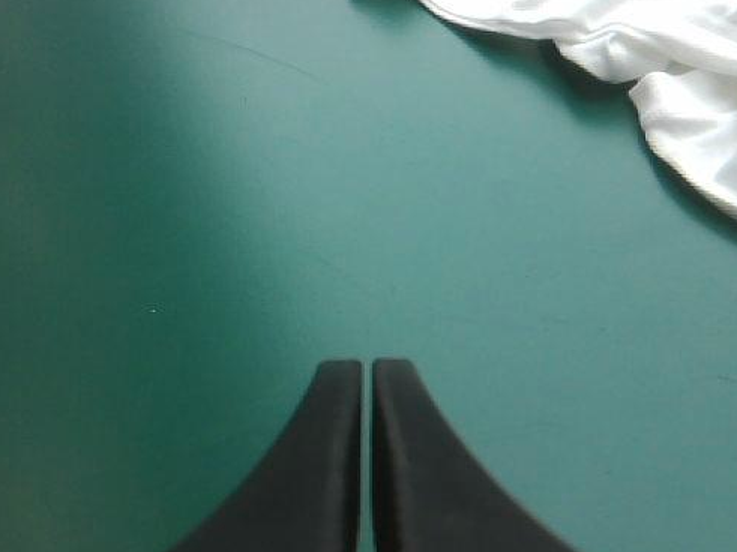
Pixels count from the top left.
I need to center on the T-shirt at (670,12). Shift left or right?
right
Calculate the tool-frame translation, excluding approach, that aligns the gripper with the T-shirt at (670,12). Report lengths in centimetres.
13.9 to the right, 3.9 up
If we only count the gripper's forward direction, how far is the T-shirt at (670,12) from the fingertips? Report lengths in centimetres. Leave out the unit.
24.6
